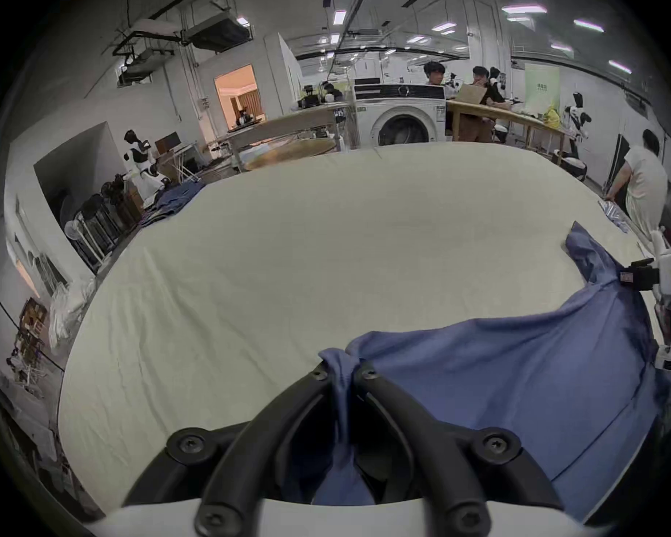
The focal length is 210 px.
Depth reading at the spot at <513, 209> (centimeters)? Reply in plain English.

It's 32.8 cm away.

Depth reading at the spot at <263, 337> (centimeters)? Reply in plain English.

It's 22.4 cm away.

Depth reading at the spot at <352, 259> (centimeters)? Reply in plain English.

It's 29.2 cm away.

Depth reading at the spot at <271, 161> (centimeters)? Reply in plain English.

It's 132.9 cm away.

